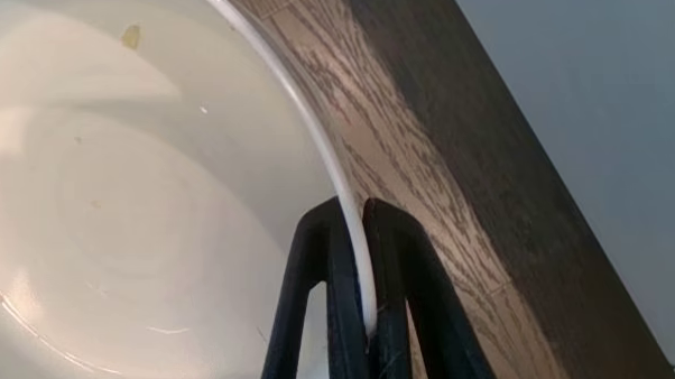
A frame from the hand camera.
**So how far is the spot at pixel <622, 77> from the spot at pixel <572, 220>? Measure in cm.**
Approx. 28.7 centimeters

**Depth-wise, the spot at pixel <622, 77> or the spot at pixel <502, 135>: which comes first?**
The spot at pixel <622, 77>

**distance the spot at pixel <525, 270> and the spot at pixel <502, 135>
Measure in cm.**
Approx. 12.4 centimeters

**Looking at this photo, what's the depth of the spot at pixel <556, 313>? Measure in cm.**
Approx. 65.6 centimeters

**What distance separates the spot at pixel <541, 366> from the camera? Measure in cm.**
Approx. 65.1 centimeters

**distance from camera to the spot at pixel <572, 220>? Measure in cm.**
Approx. 66.1 centimeters

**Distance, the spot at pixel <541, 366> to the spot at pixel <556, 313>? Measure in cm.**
Approx. 5.0 centimeters

